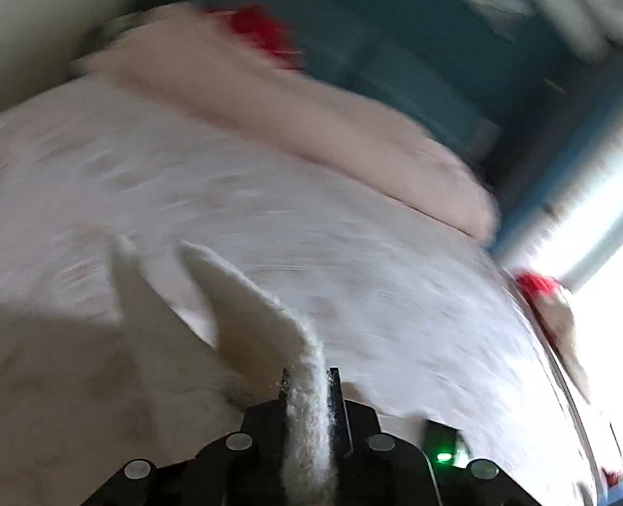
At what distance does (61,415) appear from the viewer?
0.203 metres

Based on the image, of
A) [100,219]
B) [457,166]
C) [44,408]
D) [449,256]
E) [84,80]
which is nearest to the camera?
[44,408]

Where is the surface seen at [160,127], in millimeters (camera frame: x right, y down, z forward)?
(-353, -307, 698)

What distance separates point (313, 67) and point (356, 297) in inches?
59.49

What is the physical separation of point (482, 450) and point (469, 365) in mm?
222

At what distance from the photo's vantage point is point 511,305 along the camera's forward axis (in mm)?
1198

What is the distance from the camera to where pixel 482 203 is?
1.601m

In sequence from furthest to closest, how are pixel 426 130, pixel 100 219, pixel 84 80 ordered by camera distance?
1. pixel 426 130
2. pixel 84 80
3. pixel 100 219

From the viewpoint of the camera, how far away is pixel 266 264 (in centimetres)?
53.2

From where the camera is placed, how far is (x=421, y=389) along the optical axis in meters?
0.503

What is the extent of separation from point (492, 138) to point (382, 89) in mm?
890

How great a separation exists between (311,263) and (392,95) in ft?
5.187

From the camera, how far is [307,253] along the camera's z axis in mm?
622

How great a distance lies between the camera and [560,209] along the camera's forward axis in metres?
1.792

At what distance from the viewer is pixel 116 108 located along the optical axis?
65.9 cm

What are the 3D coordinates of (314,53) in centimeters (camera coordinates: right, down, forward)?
(1.6, -109.3, 159.2)

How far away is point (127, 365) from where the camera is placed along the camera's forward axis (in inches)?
11.05

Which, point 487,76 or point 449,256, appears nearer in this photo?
point 449,256

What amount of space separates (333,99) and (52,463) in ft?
4.516

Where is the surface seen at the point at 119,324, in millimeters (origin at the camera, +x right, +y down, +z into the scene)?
(-205, 71, 308)

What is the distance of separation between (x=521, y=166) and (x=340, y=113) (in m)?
1.540

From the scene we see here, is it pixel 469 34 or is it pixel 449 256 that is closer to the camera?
pixel 449 256
